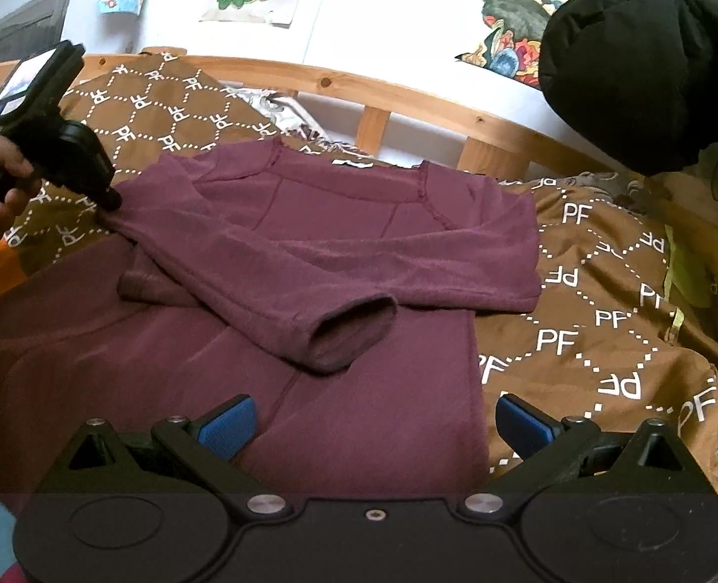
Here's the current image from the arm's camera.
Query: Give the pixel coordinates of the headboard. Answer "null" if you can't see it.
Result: (x=422, y=100)
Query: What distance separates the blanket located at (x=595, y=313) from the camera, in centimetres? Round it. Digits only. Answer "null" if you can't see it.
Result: 28
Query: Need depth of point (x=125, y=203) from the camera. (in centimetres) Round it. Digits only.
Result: 32
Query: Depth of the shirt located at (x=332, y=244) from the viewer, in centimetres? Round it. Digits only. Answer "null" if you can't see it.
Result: 34
